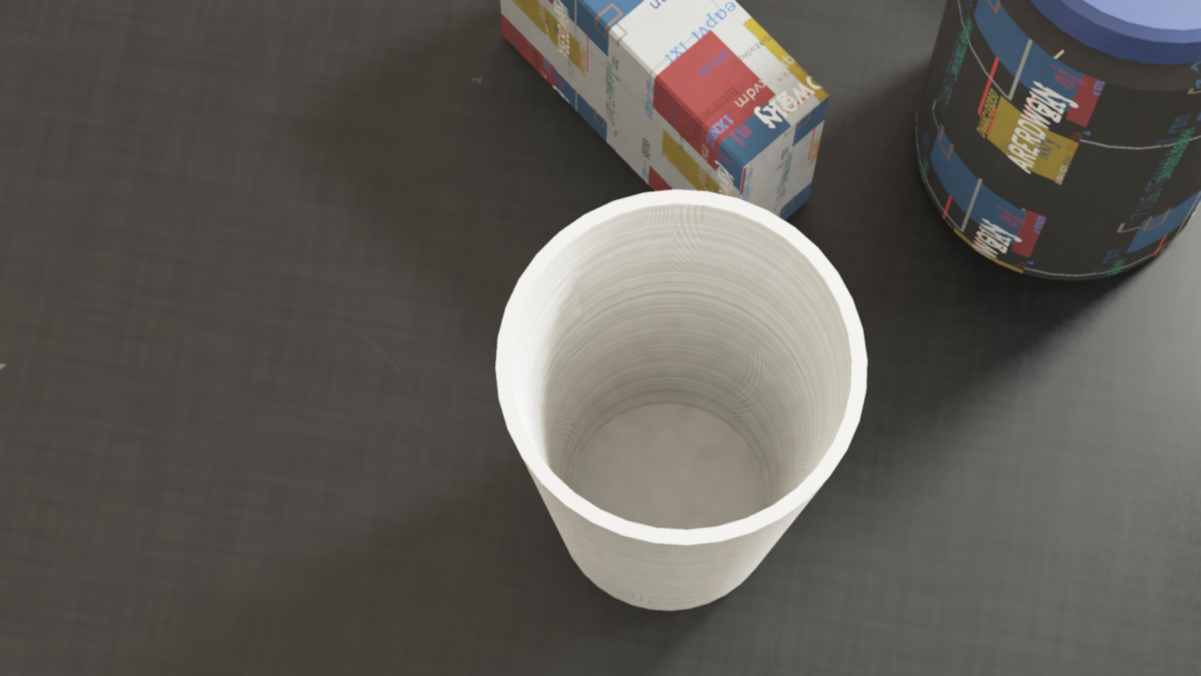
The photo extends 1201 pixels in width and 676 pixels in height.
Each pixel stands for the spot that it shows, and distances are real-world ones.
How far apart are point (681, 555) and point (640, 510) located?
0.099 m

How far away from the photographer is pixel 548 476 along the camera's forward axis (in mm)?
599

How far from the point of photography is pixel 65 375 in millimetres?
724

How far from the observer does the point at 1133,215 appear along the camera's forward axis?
684 mm

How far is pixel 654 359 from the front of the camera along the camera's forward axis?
0.692m

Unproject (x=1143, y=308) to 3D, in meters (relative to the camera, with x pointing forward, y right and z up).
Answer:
(0.730, 0.133, 0.007)

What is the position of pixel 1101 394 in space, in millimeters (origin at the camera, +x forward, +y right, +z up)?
(723, 122, -14)

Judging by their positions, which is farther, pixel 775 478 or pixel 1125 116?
pixel 775 478

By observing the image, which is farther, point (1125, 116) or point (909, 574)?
point (909, 574)

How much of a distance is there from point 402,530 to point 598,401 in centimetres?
5.7

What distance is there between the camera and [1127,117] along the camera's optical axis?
0.624 meters

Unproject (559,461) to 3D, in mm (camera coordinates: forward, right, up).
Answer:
(690, -9, -29)

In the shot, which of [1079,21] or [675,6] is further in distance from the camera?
[675,6]

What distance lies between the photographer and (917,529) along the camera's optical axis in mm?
713

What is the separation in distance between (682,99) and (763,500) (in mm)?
103

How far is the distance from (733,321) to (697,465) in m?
0.060

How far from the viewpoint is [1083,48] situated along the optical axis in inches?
23.97

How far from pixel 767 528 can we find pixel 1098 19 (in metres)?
0.122

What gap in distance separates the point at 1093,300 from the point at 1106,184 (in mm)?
73

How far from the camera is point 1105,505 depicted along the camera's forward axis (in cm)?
71.5

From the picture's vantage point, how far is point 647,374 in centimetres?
70.0
